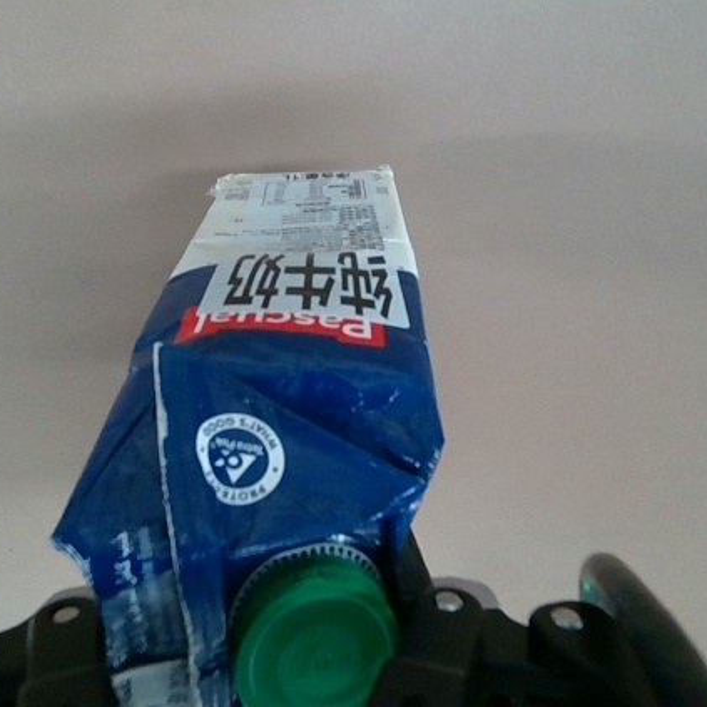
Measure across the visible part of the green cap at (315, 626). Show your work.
Physical size ≈ 2.8 cm
Edges: (233, 626), (396, 626)
Apparent size = 396 − 233 = 163 px
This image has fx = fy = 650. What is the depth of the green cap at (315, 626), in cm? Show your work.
Depth = focal length × physical size ÷ apparent size = 650 × 2.8 ÷ 163 = 11.2 cm
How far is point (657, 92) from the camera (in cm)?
38.2
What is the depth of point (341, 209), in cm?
23.7
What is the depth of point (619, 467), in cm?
48.8
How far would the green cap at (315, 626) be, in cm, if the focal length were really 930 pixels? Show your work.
Depth = focal length × physical size ÷ apparent size = 930 × 2.8 ÷ 163 = 16.0 cm
